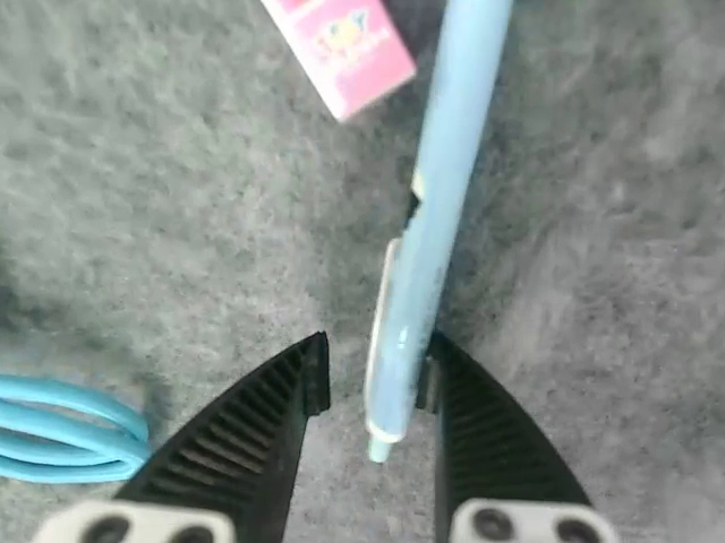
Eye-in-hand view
> Guess how far the teal strap at (57, 436) is from the lens.
Roughly 119 mm from the viewpoint.
> Give me the direct distance from the teal strap at (57, 436) to the surface at (25, 166).
Close to 62 mm.
> what's the real distance the pink eraser at (341, 45) to the light blue pen at (442, 205)
34 mm
> how far away is the pink eraser at (341, 45) from the camera in this shot
The camera is 91 mm from the pink eraser at (341, 45).
